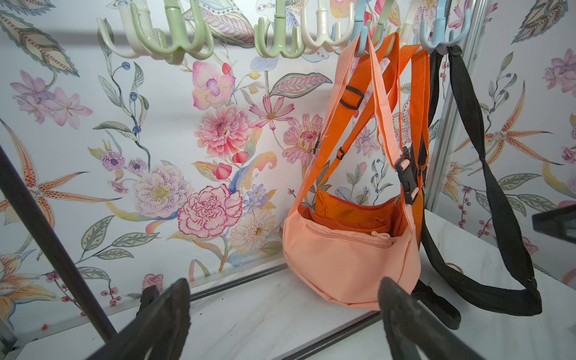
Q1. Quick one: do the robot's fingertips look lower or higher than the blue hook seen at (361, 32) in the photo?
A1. Lower.

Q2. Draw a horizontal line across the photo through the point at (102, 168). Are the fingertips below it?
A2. Yes.

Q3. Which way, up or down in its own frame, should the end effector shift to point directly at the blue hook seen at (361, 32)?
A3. Up.

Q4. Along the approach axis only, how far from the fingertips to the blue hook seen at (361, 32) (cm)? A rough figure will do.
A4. Around 28 cm.

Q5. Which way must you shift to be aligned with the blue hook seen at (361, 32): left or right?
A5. Right.

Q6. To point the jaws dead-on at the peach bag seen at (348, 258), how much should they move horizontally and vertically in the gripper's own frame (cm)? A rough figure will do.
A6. 13 cm to the right / 23 cm down.

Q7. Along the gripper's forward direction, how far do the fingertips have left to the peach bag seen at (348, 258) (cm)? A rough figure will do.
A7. Around 23 cm.

